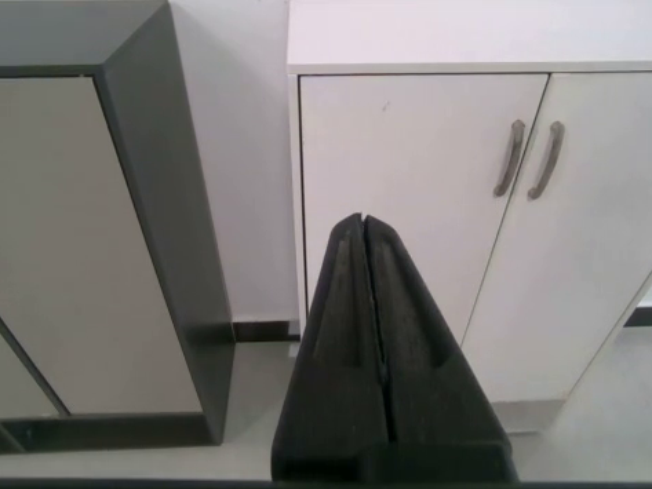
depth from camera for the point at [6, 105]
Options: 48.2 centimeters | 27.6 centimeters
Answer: 48.2 centimeters
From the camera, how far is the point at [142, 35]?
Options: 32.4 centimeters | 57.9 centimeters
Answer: 57.9 centimeters
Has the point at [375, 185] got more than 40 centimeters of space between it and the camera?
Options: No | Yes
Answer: Yes
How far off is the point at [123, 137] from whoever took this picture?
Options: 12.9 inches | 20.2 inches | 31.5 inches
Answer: 20.2 inches
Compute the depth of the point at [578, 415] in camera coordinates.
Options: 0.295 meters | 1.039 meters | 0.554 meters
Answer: 1.039 meters
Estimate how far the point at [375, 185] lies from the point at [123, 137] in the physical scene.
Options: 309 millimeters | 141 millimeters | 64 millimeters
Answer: 309 millimeters
